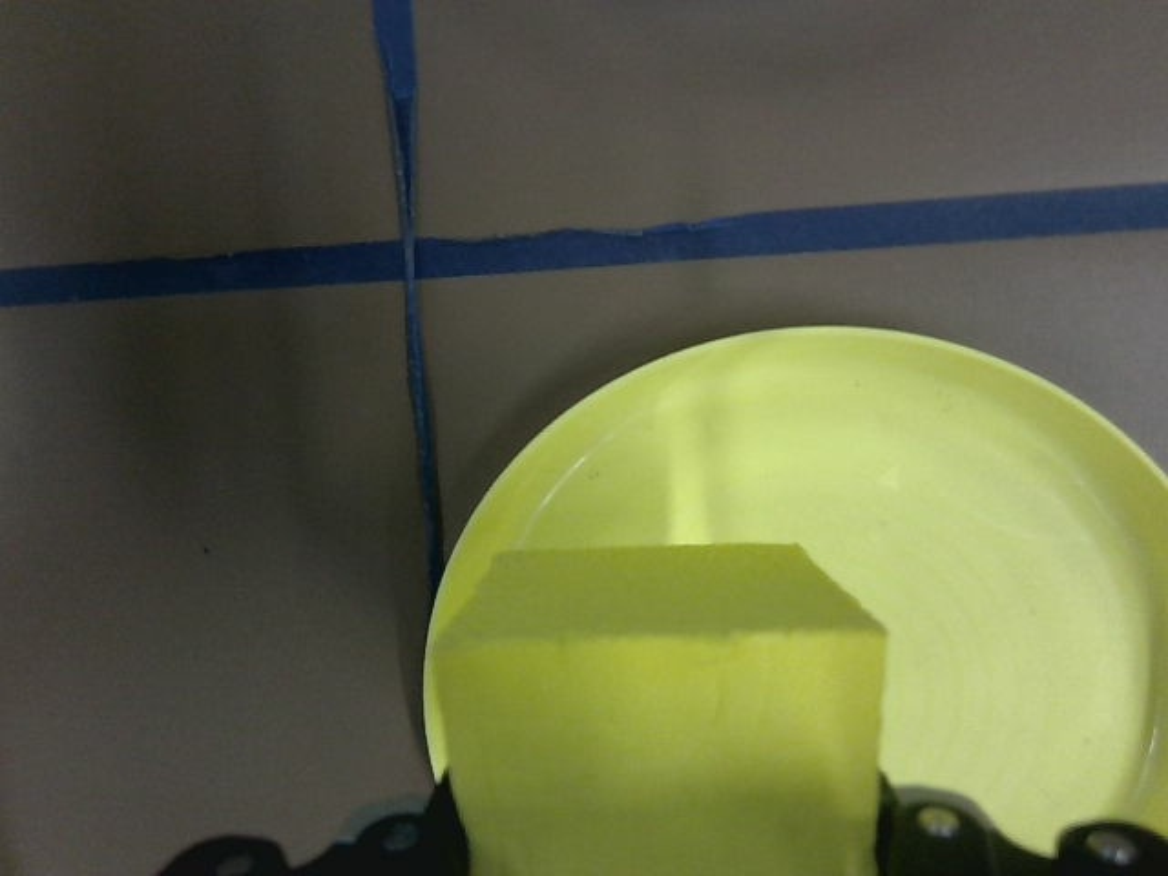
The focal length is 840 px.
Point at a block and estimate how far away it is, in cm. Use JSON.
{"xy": [663, 710], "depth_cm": 10.8}
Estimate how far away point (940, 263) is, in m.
0.19
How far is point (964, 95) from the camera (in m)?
0.19
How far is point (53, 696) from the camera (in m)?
0.25
